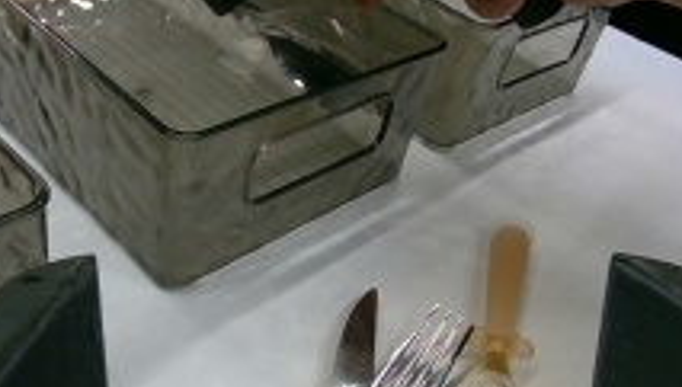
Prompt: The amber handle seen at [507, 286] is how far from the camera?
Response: 30.3cm

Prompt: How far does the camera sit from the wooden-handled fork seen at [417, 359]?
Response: 27.2cm

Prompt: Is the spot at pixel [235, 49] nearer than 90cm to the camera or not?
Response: yes

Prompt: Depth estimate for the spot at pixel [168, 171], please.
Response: 23.8cm

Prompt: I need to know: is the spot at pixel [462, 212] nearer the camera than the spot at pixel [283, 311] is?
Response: no

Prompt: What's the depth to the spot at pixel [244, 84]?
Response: 40.7cm

